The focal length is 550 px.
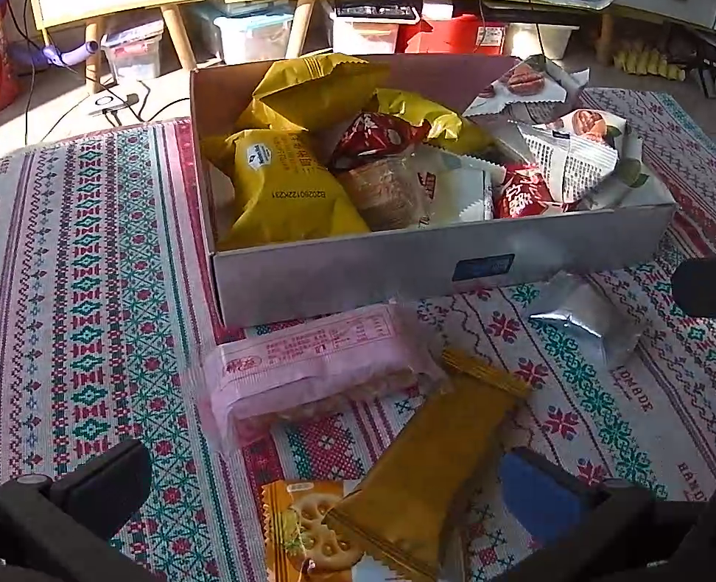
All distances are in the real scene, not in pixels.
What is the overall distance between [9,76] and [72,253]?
42.62 inches

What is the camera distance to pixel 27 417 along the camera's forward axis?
0.669ft

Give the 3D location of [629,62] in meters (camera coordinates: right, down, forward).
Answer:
(0.795, -0.673, 1.364)

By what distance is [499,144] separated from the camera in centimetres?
34.4

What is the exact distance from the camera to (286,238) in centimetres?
24.1

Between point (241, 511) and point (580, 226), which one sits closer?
point (241, 511)

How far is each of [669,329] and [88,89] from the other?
1.188 metres

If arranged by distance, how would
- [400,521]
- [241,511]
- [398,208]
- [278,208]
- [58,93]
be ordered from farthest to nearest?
[58,93] > [398,208] > [278,208] > [241,511] > [400,521]

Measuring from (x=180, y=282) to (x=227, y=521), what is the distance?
127mm

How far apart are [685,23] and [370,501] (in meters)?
1.673

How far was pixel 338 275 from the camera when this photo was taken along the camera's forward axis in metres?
0.237

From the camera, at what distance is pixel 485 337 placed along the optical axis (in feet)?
0.822

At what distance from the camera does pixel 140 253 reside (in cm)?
27.8

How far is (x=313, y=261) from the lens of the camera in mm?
227

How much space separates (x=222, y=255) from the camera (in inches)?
8.32

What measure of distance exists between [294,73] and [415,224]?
0.103 m

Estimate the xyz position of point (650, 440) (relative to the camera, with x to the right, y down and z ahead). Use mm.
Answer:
(132, 65, 216)

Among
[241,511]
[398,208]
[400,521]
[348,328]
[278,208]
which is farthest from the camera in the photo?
[398,208]

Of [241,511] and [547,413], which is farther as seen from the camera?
[547,413]

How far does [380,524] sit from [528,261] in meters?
0.153

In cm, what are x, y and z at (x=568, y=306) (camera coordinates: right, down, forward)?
(9.9, 0.7, 24.6)

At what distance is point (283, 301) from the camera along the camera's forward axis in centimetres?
24.1

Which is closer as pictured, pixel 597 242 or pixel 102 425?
pixel 102 425
